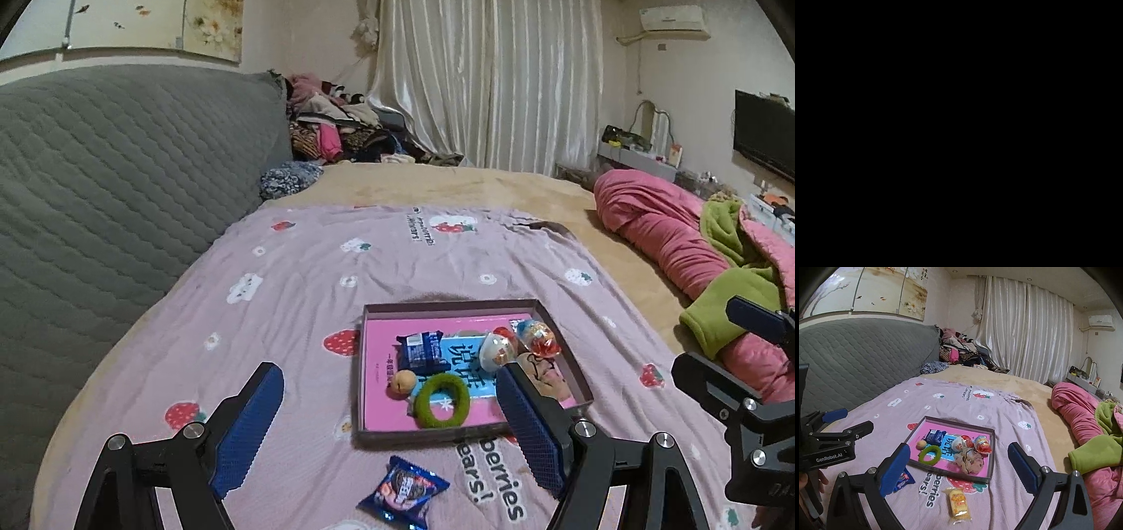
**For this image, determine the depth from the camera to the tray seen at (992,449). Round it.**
16 inches

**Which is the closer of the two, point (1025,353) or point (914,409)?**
point (914,409)

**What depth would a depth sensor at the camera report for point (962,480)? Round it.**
13 inches

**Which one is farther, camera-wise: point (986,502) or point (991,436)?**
point (991,436)

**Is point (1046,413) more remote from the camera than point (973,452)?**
yes

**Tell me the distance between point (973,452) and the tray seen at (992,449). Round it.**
3 inches

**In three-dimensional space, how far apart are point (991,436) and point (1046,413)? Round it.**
20 inches

